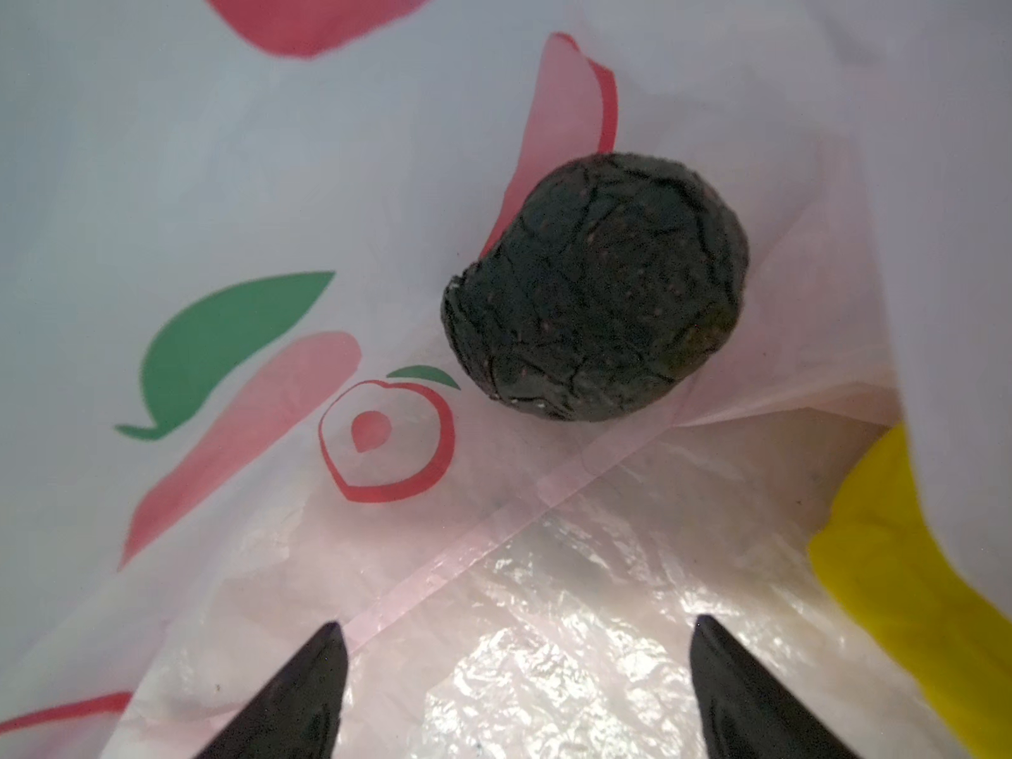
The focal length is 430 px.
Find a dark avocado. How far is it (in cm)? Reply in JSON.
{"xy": [594, 286], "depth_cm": 9.2}
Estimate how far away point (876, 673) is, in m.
0.119
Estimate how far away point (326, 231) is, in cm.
17.2
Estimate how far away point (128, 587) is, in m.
0.197
